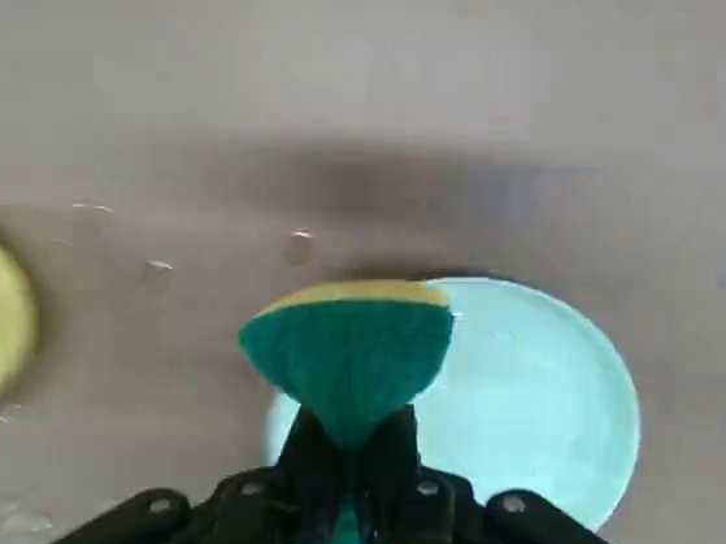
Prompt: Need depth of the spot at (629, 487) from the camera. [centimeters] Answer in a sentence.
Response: From the lens, the spot at (629, 487) is about 27.4 cm away.

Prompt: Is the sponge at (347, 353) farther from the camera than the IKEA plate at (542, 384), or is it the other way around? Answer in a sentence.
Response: Of the two, the sponge at (347, 353) and the IKEA plate at (542, 384), the farther is the IKEA plate.

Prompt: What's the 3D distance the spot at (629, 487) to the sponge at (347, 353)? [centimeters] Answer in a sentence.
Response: Measured point to point, the spot at (629, 487) and the sponge at (347, 353) are 23.5 cm apart.

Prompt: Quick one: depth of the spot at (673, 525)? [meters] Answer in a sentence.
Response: From the lens, the spot at (673, 525) is about 0.280 m away.

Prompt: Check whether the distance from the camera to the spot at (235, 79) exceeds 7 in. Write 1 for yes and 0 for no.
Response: 1

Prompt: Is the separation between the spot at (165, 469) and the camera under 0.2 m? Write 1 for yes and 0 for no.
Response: 0

